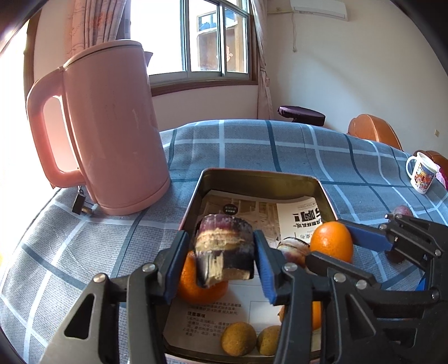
**Question:** Which edge of the image, left or right, should be trimmed inward to remove the pink kettle while keeping the dark brown fruit seen at (224,247)?
**Answer:** left

**Question:** To drag the pink kettle away from the dark brown fruit seen at (224,247), should I pull it rightward in the picture?
**Answer:** no

**Question:** If the photo were rotated 90 degrees clockwise, which would be further right: the dark brown fruit seen at (224,247) or the pink kettle?
**Answer:** the pink kettle

